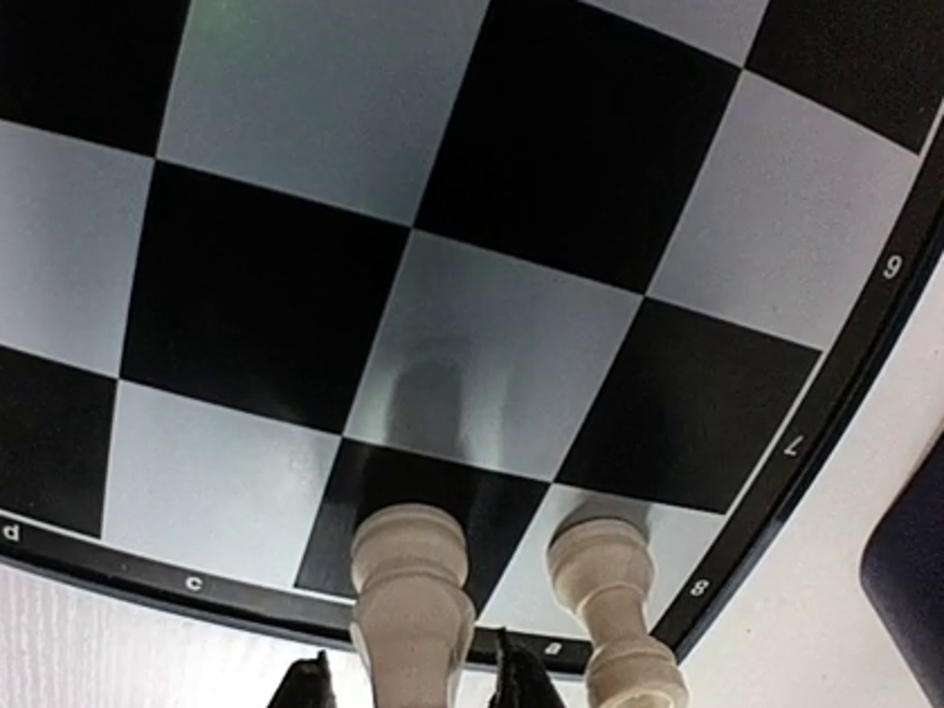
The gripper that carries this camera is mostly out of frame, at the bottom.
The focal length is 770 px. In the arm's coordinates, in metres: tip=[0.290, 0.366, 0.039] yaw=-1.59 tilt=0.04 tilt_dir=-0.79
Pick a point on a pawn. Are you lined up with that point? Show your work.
Pawn: at (598, 560)
Going straight down, the gripper lands at: (410, 691)
Offset right in the image: about 0.029 m
Offset up in the image: about 0.005 m
Image right, in the arm's axes = (cos(yaw), sin(yaw)) = (cos(-1.59), sin(-1.59)) = (-0.019, -1.000)
Image up, in the arm's axes = (-sin(yaw), cos(yaw)) = (1.000, -0.019)
Move = offset right * image right + offset up * image up = 0.029 * (-0.019, -1.000) + 0.005 * (1.000, -0.019) = (0.004, -0.029) m
New position = tip + move = (0.290, 0.366) + (0.004, -0.029) = (0.294, 0.337) m
Distance to move = sqrt(0.004^2 + (-0.029)^2) = 0.029 m
Lined up (within 0.02 m)? 0.029 >= 0.02, so no
